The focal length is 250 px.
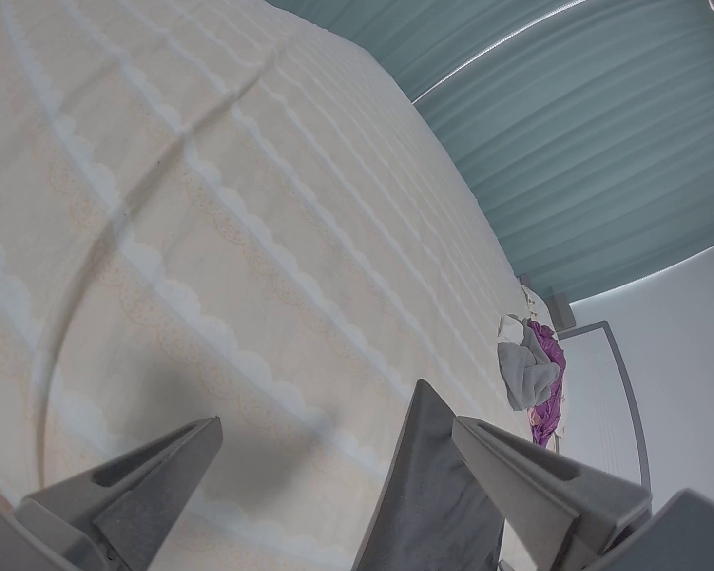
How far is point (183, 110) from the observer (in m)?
0.15

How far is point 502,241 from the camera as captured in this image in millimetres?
1546

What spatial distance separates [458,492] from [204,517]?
0.861 feet

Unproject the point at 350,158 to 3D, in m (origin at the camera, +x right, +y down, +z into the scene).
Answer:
(-0.007, -0.170, 0.320)

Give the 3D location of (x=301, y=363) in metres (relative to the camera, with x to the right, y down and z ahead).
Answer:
(-0.037, 0.052, 0.162)

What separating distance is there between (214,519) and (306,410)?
0.08 meters

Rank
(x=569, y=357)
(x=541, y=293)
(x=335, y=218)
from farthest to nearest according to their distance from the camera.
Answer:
1. (x=541, y=293)
2. (x=569, y=357)
3. (x=335, y=218)

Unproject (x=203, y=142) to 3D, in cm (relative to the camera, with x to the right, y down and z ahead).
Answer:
(-11.6, -11.3, 16.1)

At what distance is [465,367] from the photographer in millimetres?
356

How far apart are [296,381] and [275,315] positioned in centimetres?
4.5

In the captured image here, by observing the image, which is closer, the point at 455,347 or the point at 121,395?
the point at 121,395

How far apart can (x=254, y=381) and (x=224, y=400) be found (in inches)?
0.84

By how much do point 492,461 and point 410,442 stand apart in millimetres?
156

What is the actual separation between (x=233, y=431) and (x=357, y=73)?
81.4cm

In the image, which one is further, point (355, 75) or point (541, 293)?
point (541, 293)

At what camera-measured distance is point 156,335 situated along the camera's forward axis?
0.10 meters

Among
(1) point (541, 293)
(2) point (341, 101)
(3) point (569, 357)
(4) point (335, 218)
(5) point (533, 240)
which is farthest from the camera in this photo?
(1) point (541, 293)

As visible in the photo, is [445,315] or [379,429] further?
[445,315]

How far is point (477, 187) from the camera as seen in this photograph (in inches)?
55.70

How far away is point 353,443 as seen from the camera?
166 millimetres

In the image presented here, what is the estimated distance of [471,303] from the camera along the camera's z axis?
18.61 inches

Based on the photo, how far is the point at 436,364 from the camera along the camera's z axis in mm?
291

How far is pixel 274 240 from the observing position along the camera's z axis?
182 millimetres
